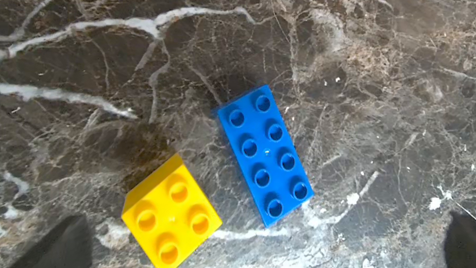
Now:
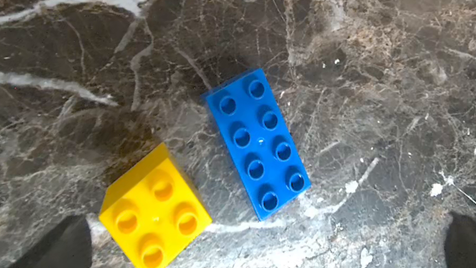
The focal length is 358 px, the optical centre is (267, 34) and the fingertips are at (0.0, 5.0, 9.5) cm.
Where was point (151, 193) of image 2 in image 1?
[168, 194]
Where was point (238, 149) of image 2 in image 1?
[246, 159]
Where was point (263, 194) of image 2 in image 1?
[269, 202]
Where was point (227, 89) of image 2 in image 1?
[236, 103]
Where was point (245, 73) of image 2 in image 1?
[253, 89]
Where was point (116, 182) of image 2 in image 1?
[135, 189]
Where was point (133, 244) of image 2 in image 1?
[152, 241]
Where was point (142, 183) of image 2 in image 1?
[160, 185]
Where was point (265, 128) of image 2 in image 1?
[271, 140]
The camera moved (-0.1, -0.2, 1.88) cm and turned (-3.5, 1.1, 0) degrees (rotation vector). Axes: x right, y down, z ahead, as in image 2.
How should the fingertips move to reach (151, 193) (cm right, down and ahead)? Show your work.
In image 1: (168, 194)
Lens distortion: small
With the camera's turn undone = (168, 194) rotated by (3.5, -1.1, 0) degrees = (163, 169)
Disparity in y = 169 - 193 = -24 px
Pixels from centre = 169 - 34 = 135 px
Depth = (focal length * move down - pixels from centre * move ahead) / disparity = (358 * (-0.2) - 135 * 1.88) / (-24) = (-71.6 - 253.8) / (-24) = -325.4 / (-24) = 13.6 cm
Right of the camera ~ -4.4 cm
Down from the camera ~ 5.6 cm
From the fingertips = (right, down, depth) - fingertips = (-4.4, 5.6, 13.6) - (0.0, 5.0, 9.5) = (-4.4, 0.6, 4.1) cm
Would closing now pinch that exact spot? no
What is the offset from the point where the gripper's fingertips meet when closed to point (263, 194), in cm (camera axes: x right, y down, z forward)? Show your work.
In image 1: (269, 202)
Lens distortion: small, but non-square pixels can throw off triangulation
Estimated depth ~ 17.2 cm
Right of the camera ~ -0.2 cm
Down from the camera ~ 7.2 cm
From the fingertips = (right, down, depth) - fingertips = (-0.2, 7.2, 17.2) - (0.0, 5.0, 9.5) = (-0.2, 2.2, 7.7) cm
Would closing now pinch that exact spot? no
